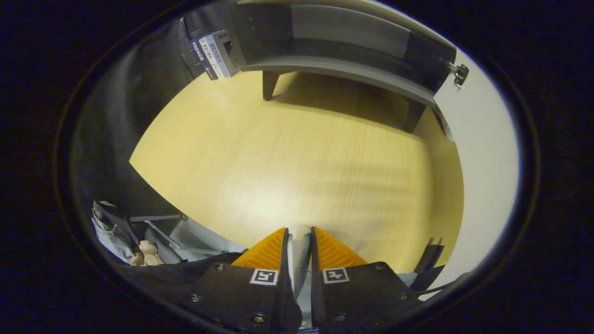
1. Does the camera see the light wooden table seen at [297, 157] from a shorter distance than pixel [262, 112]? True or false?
True
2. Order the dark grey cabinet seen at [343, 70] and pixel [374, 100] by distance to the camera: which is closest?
The dark grey cabinet seen at [343, 70]
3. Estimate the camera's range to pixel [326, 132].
0.26 m
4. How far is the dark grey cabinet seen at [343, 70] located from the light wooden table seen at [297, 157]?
0.18 m
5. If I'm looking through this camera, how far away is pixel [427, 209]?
0.20 m
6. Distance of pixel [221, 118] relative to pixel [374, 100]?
0.36 m
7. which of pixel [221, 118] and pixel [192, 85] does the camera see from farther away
Pixel [192, 85]
